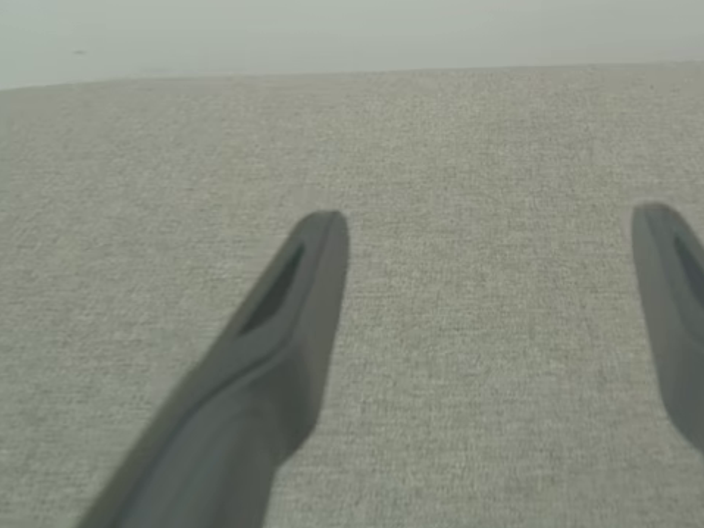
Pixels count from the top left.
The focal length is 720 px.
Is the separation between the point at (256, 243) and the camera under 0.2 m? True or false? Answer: false
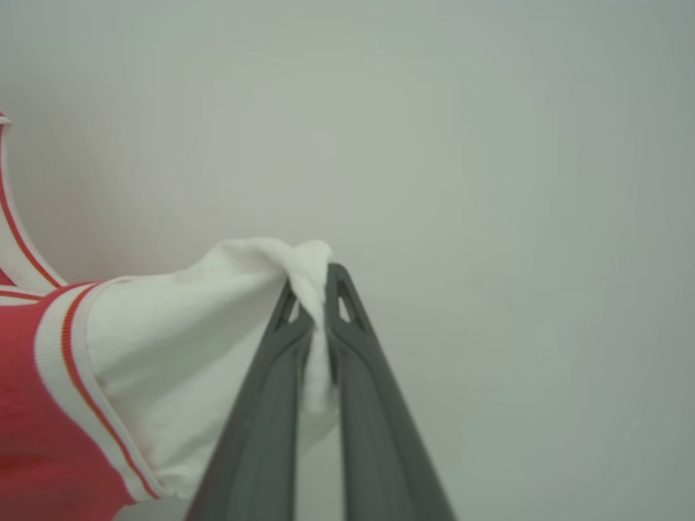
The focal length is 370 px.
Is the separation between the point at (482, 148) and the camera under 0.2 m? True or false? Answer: false
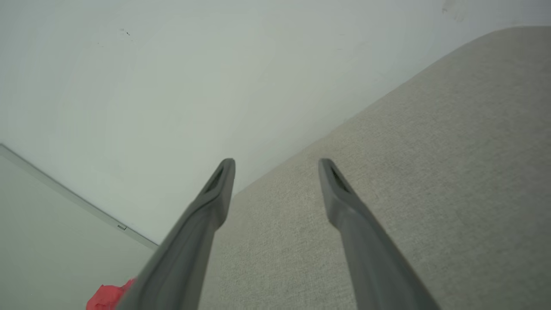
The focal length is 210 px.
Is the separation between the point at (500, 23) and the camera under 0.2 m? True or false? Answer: false
